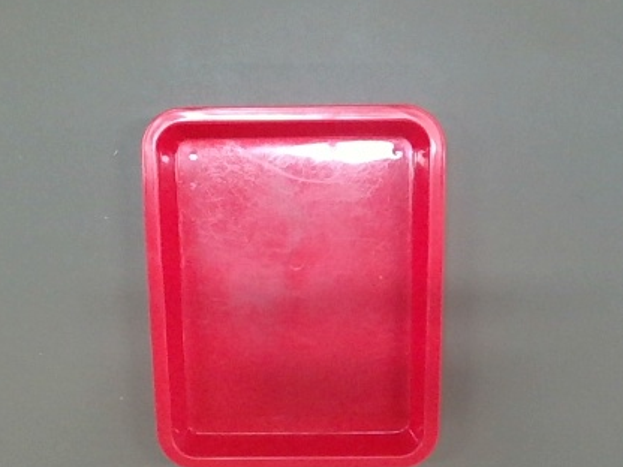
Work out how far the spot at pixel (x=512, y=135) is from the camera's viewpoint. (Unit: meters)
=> About 0.537 meters.
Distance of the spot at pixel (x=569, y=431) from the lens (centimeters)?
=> Roughly 55.3 centimeters.
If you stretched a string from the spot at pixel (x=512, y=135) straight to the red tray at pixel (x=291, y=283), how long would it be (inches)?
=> They're about 9.6 inches apart.
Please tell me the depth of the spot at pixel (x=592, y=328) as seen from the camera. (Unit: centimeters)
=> The camera is 54.7 centimeters from the spot at pixel (x=592, y=328).
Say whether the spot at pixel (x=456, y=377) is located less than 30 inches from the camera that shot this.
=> Yes.
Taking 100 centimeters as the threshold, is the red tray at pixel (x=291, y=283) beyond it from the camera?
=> No.
